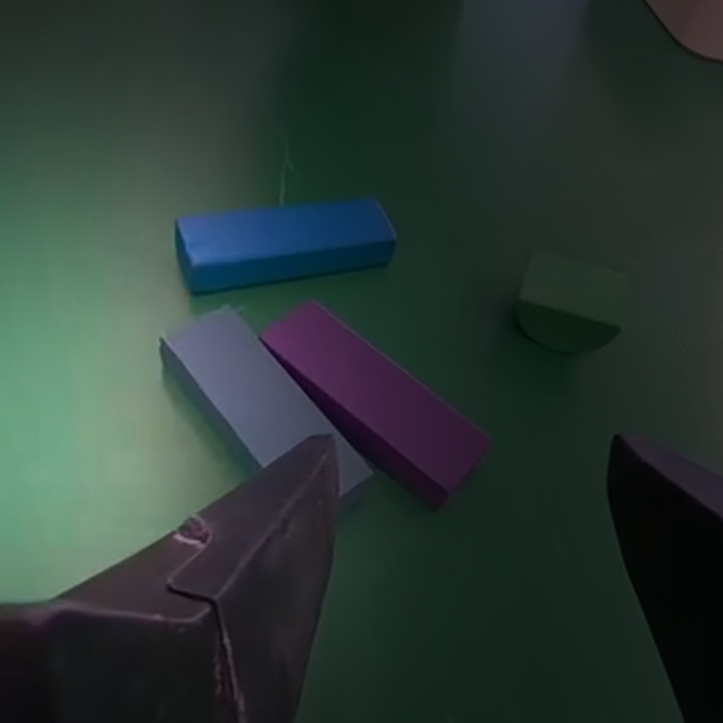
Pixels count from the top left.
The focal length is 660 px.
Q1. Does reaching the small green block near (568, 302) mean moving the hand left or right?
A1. right

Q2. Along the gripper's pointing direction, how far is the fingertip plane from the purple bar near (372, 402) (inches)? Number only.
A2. 3.3

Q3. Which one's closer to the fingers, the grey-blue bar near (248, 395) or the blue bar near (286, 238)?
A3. grey-blue bar

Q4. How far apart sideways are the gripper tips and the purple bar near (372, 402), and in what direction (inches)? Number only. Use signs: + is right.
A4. -1.1

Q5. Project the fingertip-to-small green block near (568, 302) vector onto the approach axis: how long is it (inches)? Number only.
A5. 5.2

